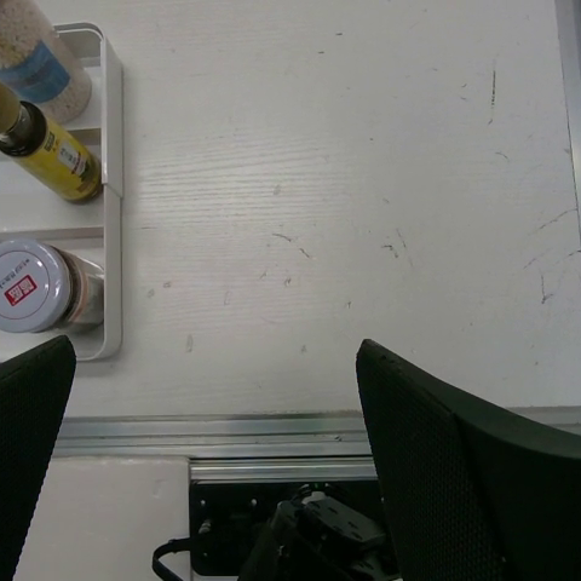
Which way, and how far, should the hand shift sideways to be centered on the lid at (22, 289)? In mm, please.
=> 128 millimetres to the left
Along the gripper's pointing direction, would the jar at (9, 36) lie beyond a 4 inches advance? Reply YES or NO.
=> YES
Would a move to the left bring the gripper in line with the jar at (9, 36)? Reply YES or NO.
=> YES
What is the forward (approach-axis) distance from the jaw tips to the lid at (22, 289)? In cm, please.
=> 11.0 centimetres
